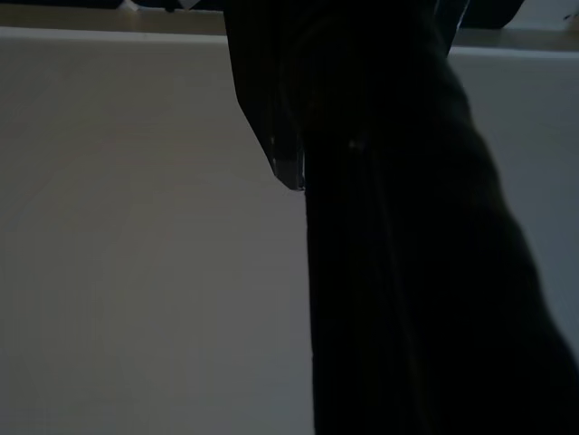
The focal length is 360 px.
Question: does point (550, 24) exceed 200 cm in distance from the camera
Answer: Nope

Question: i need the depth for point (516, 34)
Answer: About 81.1 cm.

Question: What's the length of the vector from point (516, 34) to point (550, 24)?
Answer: Straight line: 10.0 cm.

